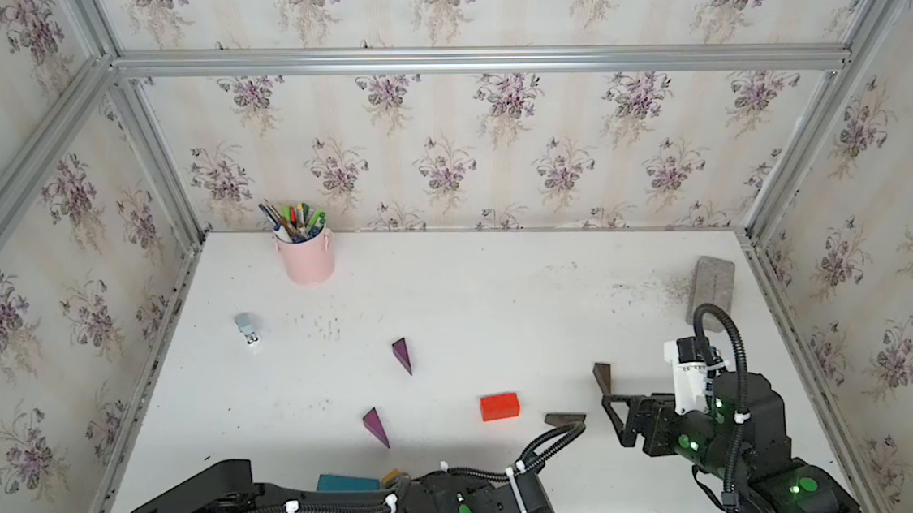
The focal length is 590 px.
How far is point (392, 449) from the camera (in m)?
0.92
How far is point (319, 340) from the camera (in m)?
1.05
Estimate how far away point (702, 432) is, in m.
0.67
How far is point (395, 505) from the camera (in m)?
0.52
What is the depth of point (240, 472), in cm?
45.9
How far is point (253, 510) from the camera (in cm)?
44.9
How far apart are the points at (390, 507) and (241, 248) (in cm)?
83.2
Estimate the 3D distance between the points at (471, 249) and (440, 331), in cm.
21.3
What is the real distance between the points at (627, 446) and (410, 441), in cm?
35.3
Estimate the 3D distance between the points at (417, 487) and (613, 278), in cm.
71.7
